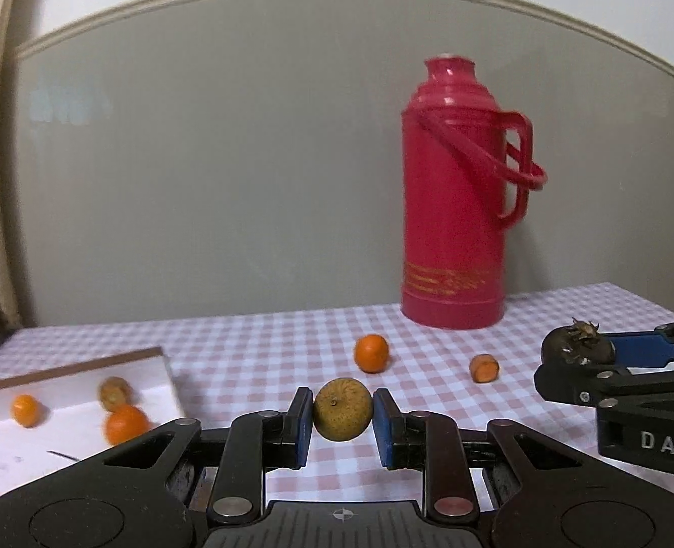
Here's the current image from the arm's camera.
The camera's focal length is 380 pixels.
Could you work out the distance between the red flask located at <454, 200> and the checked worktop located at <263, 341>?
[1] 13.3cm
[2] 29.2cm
2

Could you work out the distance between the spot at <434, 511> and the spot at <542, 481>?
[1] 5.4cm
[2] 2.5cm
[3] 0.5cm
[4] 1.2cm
2

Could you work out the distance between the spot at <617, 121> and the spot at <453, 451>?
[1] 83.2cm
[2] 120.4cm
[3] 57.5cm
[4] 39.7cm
1

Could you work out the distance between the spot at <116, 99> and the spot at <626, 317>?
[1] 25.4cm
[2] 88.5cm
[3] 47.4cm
2

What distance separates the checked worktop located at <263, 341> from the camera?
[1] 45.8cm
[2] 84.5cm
1

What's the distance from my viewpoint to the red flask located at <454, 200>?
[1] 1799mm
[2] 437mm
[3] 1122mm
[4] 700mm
2

